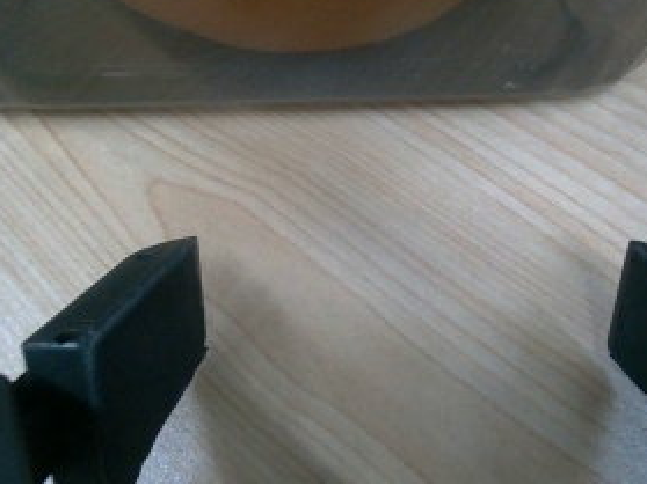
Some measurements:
[request] I'd like the distance from the camera to the point at (309,98). A rough figure will do. Spell it out.
[reply] Thirteen centimetres.
[request] Distance of the point at (284,225) from the lens? A rough figure will do. Spell it out.
[reply] Twelve centimetres.
[request] Straight-line distance, the point at (24,179) to the point at (1,253)? A rough figure will do. Spell it out.
[reply] Two centimetres.
[request] Compute the depth of the point at (1,70) in camera coordinates. A rough figure will do. Spell it out.
[reply] Twelve centimetres.
[request] How much distance separates the camera from the point at (488,330)? A rough figure will do. Spell it out.
[reply] Ten centimetres.
[request] How far are the point at (488,330) and the point at (284,225) from each other? A rough figure will do. Spell it out.
[reply] Five centimetres.
